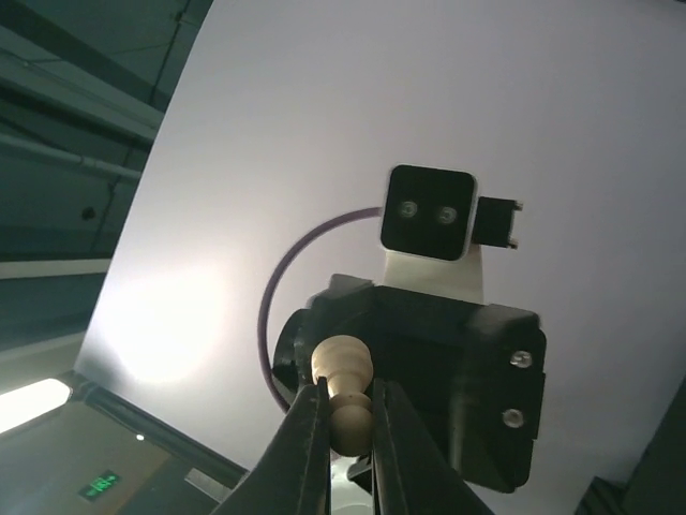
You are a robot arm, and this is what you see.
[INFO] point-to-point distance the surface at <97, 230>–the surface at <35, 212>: 1.9 feet
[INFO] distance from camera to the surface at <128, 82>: 11.7 feet
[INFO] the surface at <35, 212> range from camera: 10.7 feet
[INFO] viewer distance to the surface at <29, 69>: 9.1 feet
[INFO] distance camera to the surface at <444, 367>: 0.6 feet
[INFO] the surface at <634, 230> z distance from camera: 2.1 feet
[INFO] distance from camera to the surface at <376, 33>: 2.4 feet
